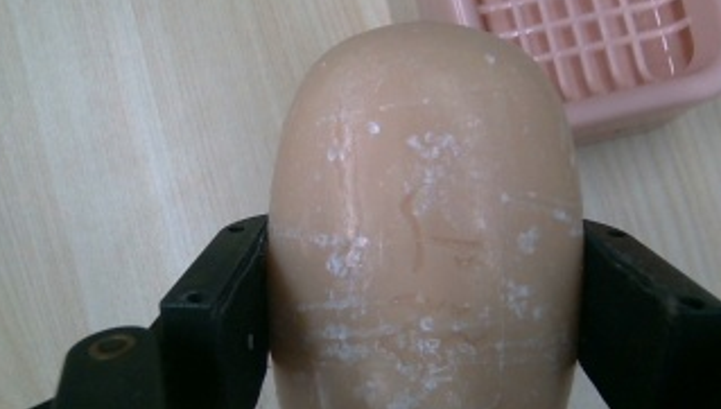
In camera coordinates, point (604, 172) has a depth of 6.6 in.
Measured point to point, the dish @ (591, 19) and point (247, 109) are 4.6 in apart.
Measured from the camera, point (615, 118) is 5.4 in away.
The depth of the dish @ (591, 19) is 6.1 in.
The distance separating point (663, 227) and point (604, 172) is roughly 1.1 in.
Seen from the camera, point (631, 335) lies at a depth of 2.8 in.
